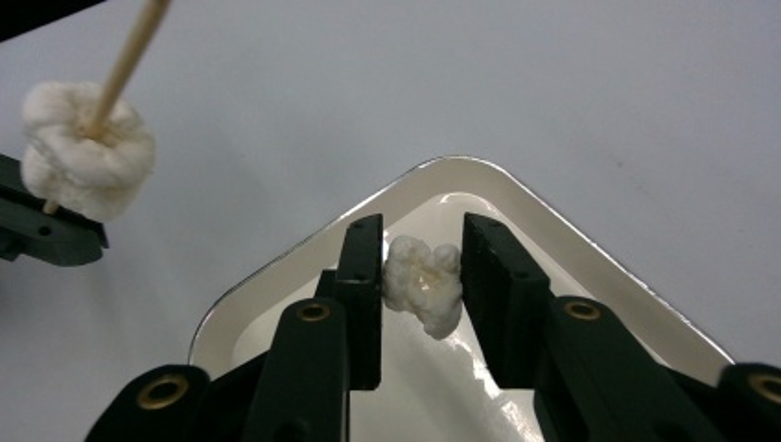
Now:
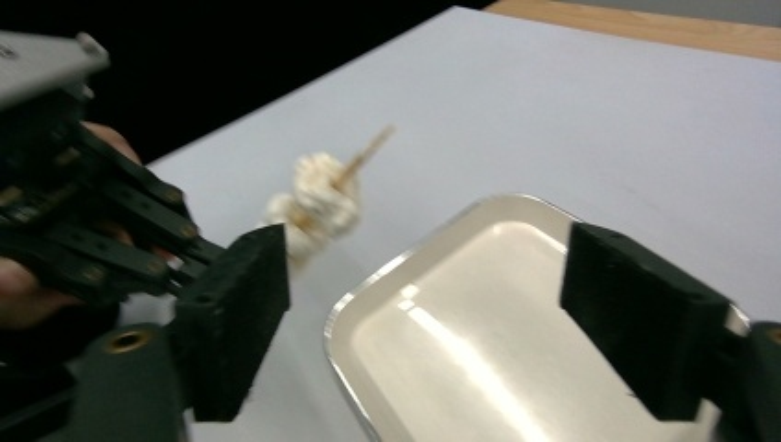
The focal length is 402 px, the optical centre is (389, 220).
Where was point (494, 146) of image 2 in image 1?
[455, 77]
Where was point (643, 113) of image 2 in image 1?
[646, 52]
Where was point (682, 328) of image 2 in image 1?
on the gripper
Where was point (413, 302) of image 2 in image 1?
hidden
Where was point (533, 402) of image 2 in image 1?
out of view
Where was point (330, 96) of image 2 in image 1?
out of view
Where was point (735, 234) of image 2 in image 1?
[736, 240]
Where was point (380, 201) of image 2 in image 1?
[299, 141]
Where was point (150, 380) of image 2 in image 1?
on the gripper
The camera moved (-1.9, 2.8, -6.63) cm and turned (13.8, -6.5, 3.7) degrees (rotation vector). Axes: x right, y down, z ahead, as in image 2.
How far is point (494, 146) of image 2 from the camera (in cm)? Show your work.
In image 1: (455, 77)
Lens distortion: small
With the camera's turn undone = (455, 77) rotated by (-13.8, 6.5, -3.7) degrees = (492, 172)
Shift in y = 172 - 146 = 26 px
Pixels from centre = 172 - 220 = -48 px
Depth = (focal length · move down - pixels from centre · move ahead) / shift = (402 · 2.8 - (-48) · (-6.63)) / 26 = (1125.6 - 318.24) / 26 = 807.36 / 26 = 31.1 cm
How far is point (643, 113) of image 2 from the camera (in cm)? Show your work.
In image 1: (646, 52)
Lens distortion: small
With the camera's turn undone = (646, 52) rotated by (-13.8, 6.5, -3.7) degrees = (684, 131)
Shift in x = 684 - 643 = 41 px
Pixels from centre = 684 - 389 = 295 px
Depth = (focal length · move right - pixels from centre · move ahead) / shift = (402 · (-1.9) - 295 · (-6.63)) / 41 = (-763.8 - (-1955.85)) / 41 = 1192.05 / 41 = 29.1 cm
